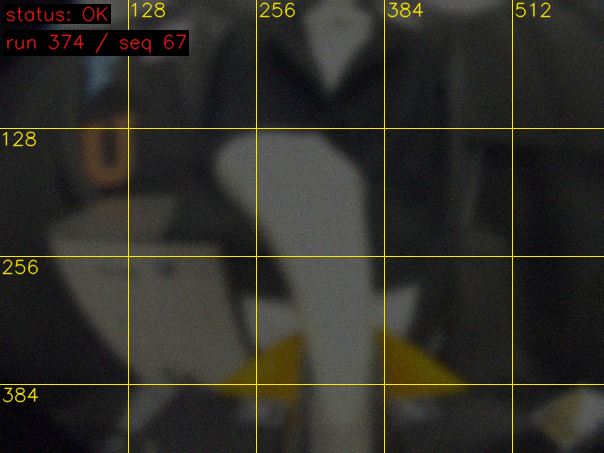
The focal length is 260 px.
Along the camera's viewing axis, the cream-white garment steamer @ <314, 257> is 11.7 cm out.
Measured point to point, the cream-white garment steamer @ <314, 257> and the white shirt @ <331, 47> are 34.0 cm apart.
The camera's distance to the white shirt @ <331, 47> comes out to 27.5 cm.
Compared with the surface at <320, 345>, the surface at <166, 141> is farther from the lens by 57.4 cm.
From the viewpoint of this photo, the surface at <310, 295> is 11.4 cm away.
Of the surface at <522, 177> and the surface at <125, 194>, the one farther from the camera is the surface at <125, 194>.
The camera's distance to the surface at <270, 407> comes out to 6.5 cm.
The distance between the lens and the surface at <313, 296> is 11.4 cm.
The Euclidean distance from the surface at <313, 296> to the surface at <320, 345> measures 2.7 cm.
